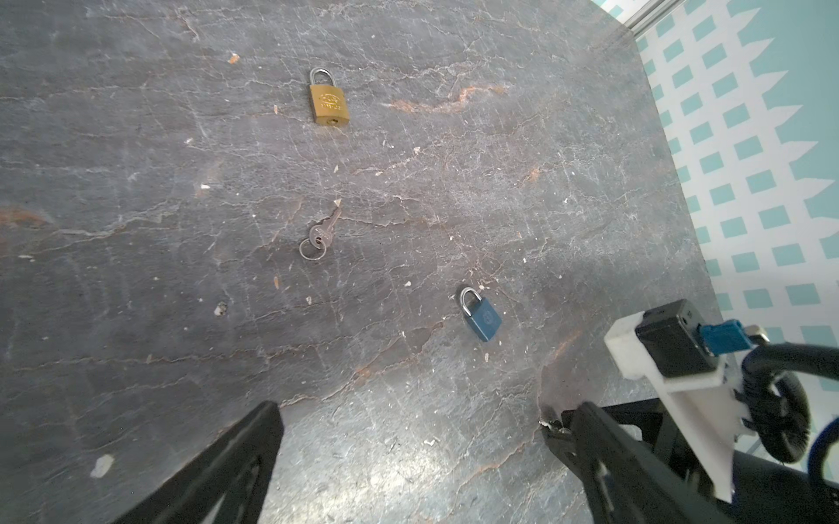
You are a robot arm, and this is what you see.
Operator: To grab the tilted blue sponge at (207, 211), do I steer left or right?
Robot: I don't see the tilted blue sponge anywhere in the frame.
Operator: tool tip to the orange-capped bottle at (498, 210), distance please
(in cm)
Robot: I can't answer that: there isn't an orange-capped bottle in the photo.
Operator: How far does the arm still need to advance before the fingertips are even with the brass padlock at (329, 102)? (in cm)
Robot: 17.8cm
